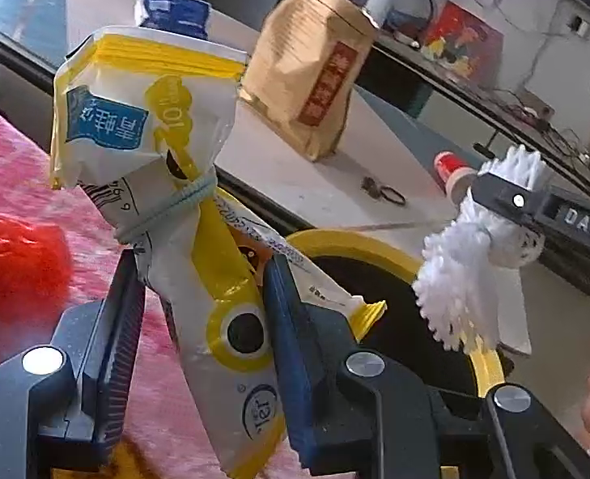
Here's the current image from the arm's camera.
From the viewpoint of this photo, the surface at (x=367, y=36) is 27.9 inches away.
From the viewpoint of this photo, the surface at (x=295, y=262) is 4.8 inches away.
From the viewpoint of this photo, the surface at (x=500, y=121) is 72.1 inches away.
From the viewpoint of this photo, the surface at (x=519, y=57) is 79.4 inches away.
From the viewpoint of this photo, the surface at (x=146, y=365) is 9.6 inches away.
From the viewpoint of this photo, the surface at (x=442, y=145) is 46.4 inches away.
